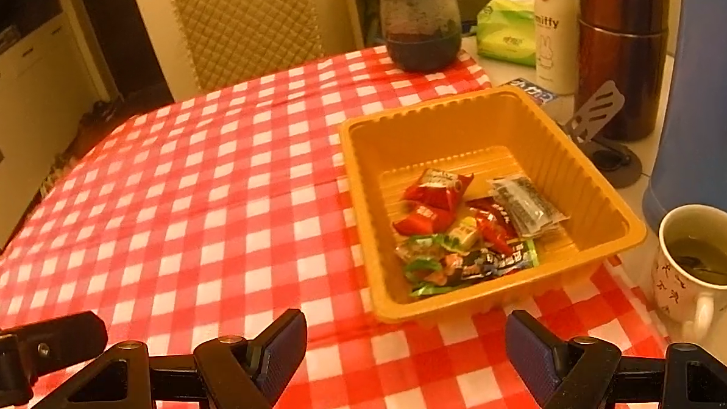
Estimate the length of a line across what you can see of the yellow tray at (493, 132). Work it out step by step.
True size: about 21.3 cm
Opposite edges: (357, 226), (602, 176)
Size in the image = sqrt((602 - 357)^2 + (226 - 176)^2) = 250 px
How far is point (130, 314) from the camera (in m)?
0.411
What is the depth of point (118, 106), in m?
2.812
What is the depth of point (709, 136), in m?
0.303
